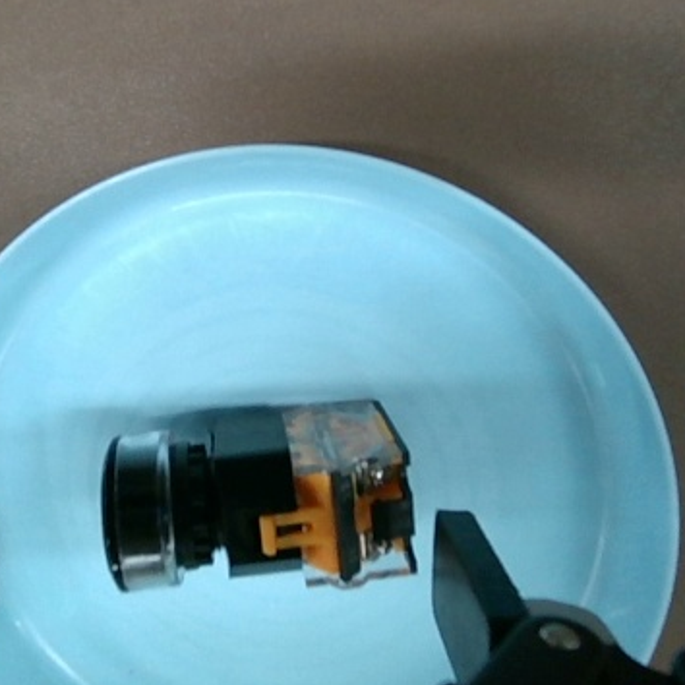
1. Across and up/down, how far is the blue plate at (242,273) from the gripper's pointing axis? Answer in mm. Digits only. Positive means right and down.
(6, -59)
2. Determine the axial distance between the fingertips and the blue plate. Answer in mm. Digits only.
20
